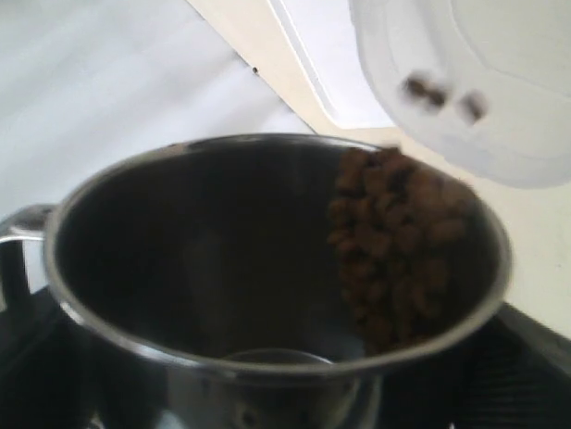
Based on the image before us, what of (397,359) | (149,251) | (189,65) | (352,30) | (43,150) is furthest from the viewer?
(189,65)

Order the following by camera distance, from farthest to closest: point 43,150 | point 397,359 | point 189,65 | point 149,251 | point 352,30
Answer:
point 189,65 > point 43,150 > point 352,30 > point 149,251 > point 397,359

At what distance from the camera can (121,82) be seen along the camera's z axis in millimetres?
626

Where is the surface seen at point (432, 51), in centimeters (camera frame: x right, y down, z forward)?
(4.8, -5.3, 14.8)

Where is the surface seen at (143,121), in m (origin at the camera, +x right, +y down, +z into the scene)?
(-0.190, -0.124, 0.606)

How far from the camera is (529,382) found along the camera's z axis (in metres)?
0.07

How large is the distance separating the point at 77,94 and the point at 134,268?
57.7 cm

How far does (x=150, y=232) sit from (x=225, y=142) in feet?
0.11

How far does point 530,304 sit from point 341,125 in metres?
0.26

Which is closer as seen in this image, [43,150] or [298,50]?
[298,50]

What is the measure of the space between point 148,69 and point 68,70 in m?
0.11

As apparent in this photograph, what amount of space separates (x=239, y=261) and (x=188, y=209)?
0.02m

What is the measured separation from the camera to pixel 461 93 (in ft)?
0.49

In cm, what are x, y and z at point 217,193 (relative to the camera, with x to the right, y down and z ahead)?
(-2.0, -0.6, 13.5)

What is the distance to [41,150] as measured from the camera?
0.59m

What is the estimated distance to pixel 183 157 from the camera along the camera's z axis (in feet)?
0.42

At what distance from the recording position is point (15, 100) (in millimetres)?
609

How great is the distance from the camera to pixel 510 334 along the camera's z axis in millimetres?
79

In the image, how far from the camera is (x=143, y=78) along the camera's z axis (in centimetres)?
62.9

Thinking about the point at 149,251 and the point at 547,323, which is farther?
the point at 547,323

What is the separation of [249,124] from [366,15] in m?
0.48

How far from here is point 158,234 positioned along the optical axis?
0.13m

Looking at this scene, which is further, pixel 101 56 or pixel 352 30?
pixel 101 56
